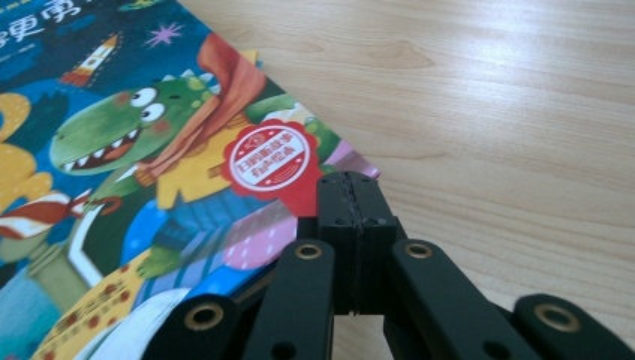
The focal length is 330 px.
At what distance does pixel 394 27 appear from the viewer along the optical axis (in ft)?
0.682

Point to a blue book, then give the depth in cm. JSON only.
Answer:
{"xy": [113, 150], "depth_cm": 13.7}

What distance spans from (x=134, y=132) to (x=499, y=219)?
0.527ft

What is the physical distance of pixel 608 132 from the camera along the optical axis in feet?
0.481

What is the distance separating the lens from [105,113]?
0.519 feet

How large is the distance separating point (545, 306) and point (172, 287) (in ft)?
0.294

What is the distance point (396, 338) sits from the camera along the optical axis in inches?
2.70

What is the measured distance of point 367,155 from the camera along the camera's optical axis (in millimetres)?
156

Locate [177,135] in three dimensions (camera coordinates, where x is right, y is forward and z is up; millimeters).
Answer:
(-61, 142, 19)

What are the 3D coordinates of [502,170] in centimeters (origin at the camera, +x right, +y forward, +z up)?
(8.2, 14.3, 0.4)

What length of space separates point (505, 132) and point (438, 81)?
46 millimetres

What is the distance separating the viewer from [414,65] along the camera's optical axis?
186mm

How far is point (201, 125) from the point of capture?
0.479ft

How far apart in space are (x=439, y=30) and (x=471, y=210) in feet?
0.412

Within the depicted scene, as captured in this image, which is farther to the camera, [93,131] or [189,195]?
[93,131]

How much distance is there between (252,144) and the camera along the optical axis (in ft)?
0.437

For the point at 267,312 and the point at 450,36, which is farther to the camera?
the point at 450,36

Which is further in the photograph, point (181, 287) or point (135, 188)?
point (135, 188)
